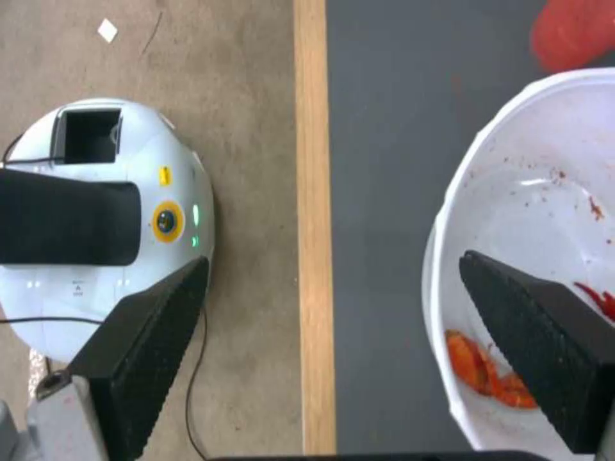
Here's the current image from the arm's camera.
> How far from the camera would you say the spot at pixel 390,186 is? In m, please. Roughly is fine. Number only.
0.30
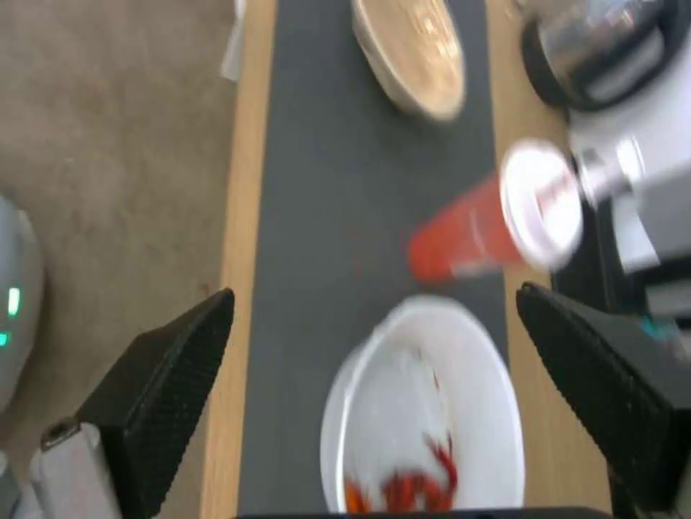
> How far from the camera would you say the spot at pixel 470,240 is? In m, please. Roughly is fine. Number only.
0.36
